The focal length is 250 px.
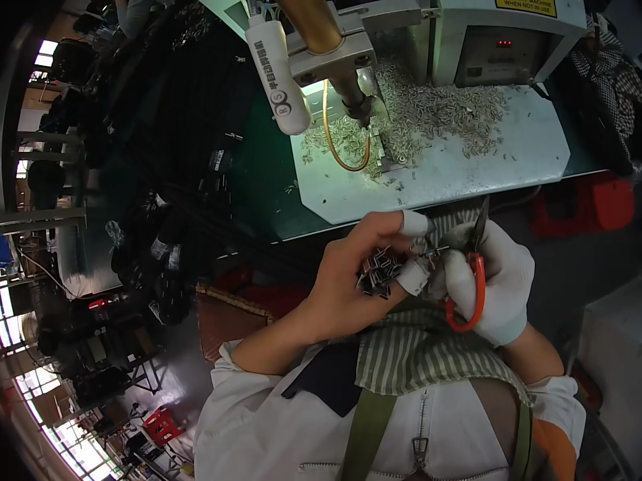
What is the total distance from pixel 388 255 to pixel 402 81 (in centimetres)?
23.9

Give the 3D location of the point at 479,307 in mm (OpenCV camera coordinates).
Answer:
(116, 50, 150)

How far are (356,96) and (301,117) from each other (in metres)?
0.040

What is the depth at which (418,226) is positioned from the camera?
15.8cm

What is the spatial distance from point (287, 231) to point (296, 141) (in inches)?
5.05

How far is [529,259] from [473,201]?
328 mm

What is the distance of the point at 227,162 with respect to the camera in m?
0.356

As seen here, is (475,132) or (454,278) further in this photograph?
(475,132)

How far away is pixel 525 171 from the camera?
220 mm

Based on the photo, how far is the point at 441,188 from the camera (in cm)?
26.3

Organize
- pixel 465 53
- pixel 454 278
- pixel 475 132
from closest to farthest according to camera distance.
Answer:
pixel 454 278 < pixel 465 53 < pixel 475 132

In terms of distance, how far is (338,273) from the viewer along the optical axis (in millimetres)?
179

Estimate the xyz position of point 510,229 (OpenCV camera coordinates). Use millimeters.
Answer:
(886, -55, 909)

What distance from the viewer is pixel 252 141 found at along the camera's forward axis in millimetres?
345

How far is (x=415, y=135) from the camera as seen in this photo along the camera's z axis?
26.7 centimetres

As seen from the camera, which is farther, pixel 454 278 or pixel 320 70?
pixel 454 278

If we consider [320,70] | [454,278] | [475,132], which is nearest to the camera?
[320,70]

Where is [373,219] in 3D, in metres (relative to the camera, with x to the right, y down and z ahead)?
(0.035, -0.014, 0.166)

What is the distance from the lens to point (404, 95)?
264mm

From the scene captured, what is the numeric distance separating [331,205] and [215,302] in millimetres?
608

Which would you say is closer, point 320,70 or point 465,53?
point 320,70

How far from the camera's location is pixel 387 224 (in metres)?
0.162

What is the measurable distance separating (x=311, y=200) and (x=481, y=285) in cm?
23.0
